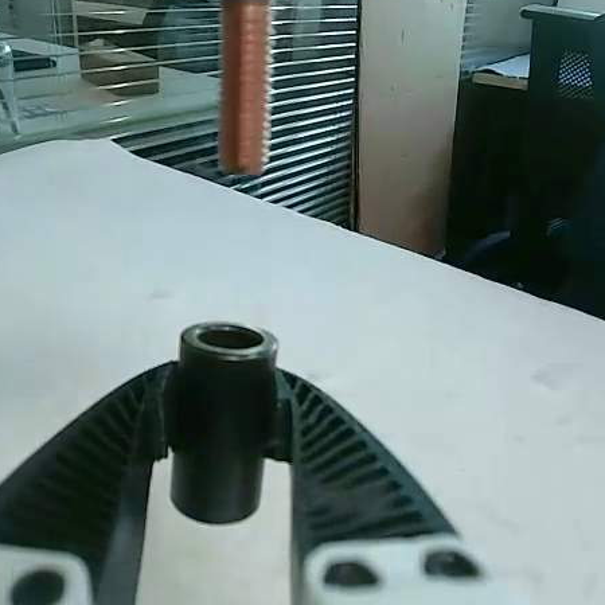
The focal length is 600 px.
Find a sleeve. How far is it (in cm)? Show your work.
Location: (225, 418)
Edge pixels: (212, 523), (227, 322)
Span in pixels = sqrt((227 - 212)^2 + (523 - 322)^2) = 202 px
Physical span: about 4.2 cm
Depth = focal length * physical span / span in pixels = 600 * 4.2 / 202 = 12.5 cm
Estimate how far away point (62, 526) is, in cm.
8.4
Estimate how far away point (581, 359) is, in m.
0.38
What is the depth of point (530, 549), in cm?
25.4
